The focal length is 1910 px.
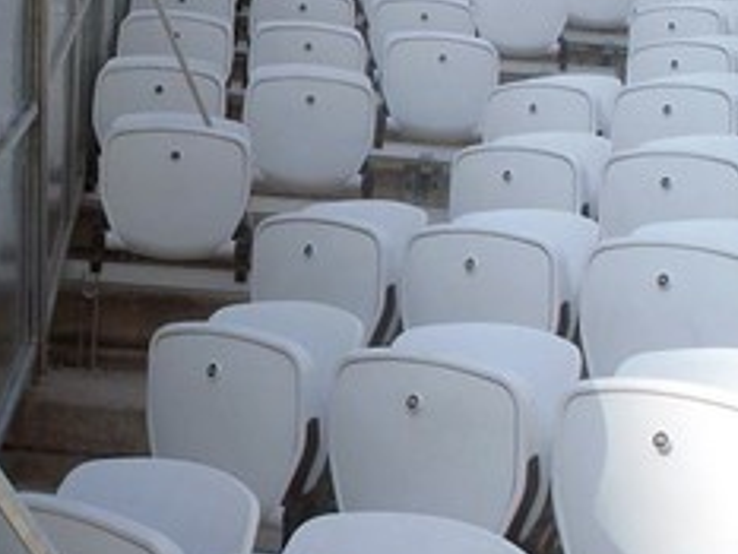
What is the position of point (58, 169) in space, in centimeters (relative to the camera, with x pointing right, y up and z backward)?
(-95, 33, -582)

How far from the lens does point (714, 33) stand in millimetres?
8153

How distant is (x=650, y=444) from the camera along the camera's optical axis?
3546mm

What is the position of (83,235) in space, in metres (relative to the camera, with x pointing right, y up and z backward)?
(-0.96, 0.14, -6.40)

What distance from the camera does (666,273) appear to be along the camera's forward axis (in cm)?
461

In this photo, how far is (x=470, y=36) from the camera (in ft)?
25.4

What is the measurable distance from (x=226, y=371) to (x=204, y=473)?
1.82ft

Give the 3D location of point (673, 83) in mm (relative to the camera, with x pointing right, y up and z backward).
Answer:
(1018, 658, -6650)

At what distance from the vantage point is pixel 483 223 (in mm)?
5047

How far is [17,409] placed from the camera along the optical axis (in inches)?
198

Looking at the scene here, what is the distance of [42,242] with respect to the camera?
537cm

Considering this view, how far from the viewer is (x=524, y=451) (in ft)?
12.4

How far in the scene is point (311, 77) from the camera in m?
6.39
